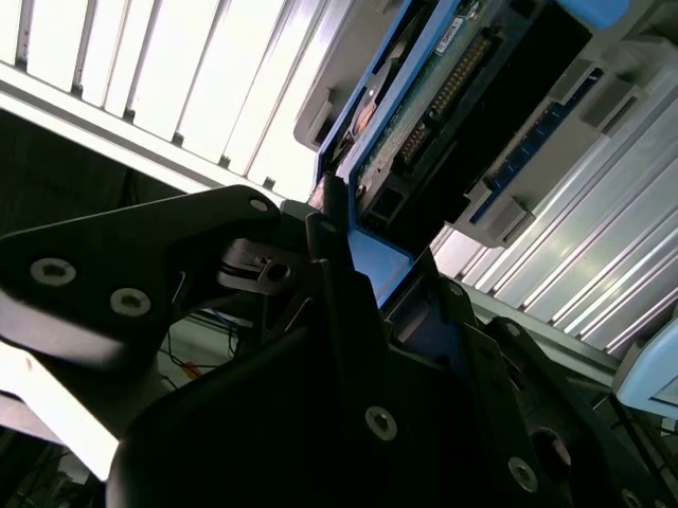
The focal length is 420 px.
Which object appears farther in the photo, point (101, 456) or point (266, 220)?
point (266, 220)

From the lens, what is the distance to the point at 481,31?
10.8 cm

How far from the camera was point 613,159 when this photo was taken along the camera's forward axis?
337mm

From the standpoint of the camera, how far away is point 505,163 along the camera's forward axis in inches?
12.86

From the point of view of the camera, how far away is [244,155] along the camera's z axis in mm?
340

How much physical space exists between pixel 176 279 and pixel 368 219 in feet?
0.208

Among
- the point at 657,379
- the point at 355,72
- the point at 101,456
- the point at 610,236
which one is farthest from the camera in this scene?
the point at 657,379

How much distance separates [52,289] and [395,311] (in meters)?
0.094

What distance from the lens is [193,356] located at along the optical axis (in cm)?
143.2

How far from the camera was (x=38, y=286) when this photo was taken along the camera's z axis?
0.211 ft

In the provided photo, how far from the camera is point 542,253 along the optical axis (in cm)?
38.5

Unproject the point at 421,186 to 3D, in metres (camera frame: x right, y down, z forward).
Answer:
(0.025, -0.020, 0.127)

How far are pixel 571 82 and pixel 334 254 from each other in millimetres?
268

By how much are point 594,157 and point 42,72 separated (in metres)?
0.431

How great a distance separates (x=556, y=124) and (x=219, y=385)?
307mm

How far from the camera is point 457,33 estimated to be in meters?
0.118

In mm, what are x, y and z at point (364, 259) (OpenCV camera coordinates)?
(9, 3, 132)

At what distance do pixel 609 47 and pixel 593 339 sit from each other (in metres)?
0.295

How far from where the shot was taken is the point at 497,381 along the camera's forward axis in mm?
86

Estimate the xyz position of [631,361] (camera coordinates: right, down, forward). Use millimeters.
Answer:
(295, 110, 416)

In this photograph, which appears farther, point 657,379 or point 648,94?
point 657,379

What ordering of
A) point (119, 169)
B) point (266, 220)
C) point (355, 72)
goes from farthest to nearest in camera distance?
1. point (119, 169)
2. point (355, 72)
3. point (266, 220)

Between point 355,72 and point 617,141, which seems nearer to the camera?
point 355,72
